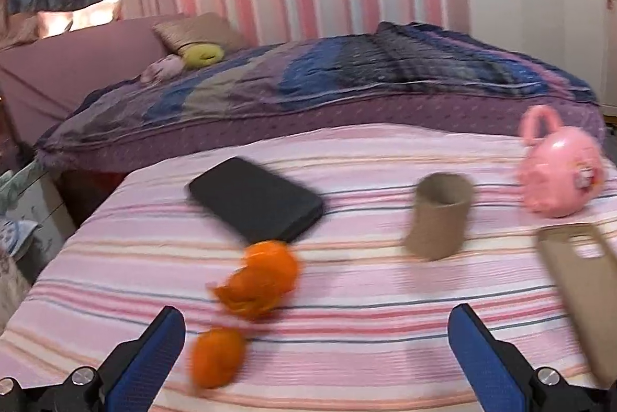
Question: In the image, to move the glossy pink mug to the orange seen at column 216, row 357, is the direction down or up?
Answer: Down.

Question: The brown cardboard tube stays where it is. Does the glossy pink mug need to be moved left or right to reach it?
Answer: Left.

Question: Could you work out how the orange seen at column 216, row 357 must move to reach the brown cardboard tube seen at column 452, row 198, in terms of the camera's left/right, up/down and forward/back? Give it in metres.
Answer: Right: 0.154 m, then up: 0.093 m, then forward: 0.050 m.

